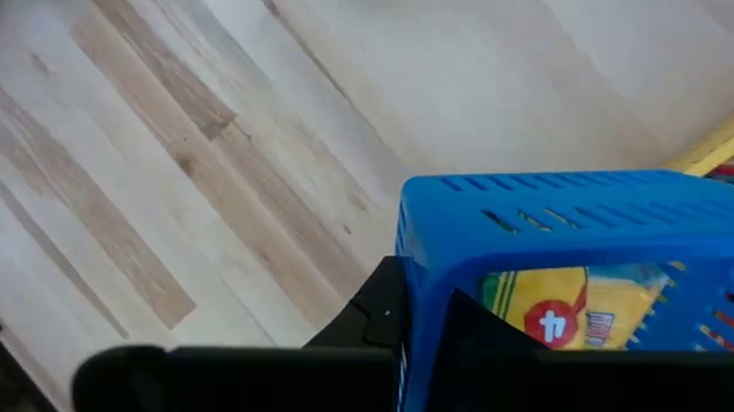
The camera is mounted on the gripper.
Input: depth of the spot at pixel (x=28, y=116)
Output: about 415 mm
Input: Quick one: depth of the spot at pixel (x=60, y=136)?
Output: about 411 mm
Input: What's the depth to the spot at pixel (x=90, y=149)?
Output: about 407 mm
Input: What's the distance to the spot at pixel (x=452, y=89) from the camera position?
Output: about 203 mm
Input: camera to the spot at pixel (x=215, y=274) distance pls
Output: about 396 mm
